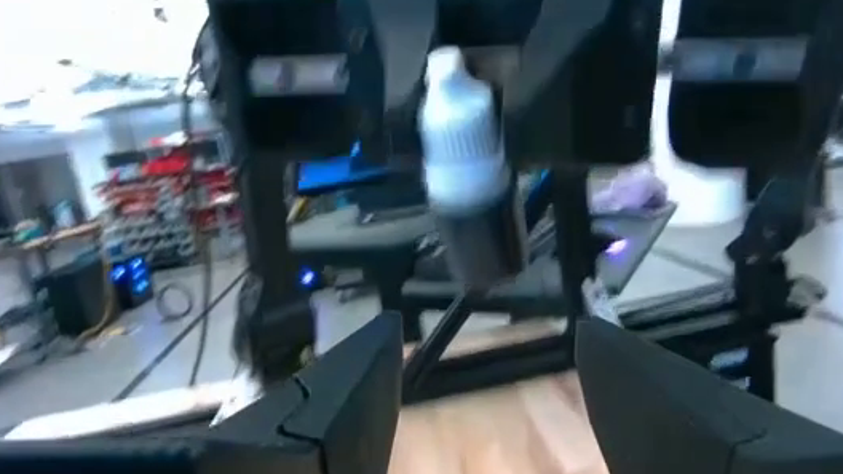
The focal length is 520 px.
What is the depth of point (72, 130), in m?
4.00
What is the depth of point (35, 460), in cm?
3.5
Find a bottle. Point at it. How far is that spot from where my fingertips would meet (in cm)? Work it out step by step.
Where the fingertips would meet: pixel (492, 335), depth ~ 11.0 cm
Bottle: pixel (476, 206), depth ~ 10.2 cm
Ahead = object depth - fingertip depth = 10.2 - 11.0 = -0.8 cm
Right of the fingertips ~ -0.4 cm
Down from the fingertips ~ -2.7 cm
Straight-line distance = sqrt(ahead**2 + right**2 + down**2) = sqrt((-0.8)**2 + (-0.4)**2 + (-2.7)**2) = 2.8 cm
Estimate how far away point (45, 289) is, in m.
3.69
